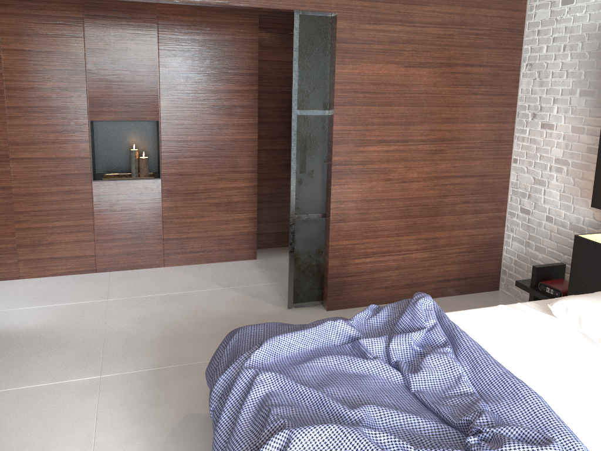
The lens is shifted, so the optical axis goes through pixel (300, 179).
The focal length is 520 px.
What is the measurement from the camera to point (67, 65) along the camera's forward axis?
4085 millimetres

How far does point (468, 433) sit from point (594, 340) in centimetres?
116

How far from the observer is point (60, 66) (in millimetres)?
4069

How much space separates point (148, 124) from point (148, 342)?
2.13 metres

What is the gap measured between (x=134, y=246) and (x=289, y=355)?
2.73 m

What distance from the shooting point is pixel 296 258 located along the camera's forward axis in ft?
12.3

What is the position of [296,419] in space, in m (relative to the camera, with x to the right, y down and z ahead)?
(-0.01, 0.79, 1.70)

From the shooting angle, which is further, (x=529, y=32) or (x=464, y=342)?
(x=529, y=32)

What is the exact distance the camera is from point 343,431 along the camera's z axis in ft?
5.00

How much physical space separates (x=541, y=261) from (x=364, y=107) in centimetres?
174

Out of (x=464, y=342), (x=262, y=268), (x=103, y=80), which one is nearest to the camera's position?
(x=464, y=342)

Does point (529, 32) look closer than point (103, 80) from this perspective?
Yes

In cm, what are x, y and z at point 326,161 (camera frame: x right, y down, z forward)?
(18, -13, 368)

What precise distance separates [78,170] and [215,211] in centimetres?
118

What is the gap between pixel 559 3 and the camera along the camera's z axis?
357 cm

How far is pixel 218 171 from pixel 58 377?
217cm

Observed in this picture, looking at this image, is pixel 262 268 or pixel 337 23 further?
pixel 262 268

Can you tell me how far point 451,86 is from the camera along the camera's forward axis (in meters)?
3.78

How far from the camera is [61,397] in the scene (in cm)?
270

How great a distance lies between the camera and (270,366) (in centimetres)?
205

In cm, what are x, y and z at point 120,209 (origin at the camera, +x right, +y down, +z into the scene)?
(-153, 26, 441)

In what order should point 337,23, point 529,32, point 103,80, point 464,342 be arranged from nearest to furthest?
point 464,342, point 337,23, point 529,32, point 103,80

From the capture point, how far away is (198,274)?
4459 mm
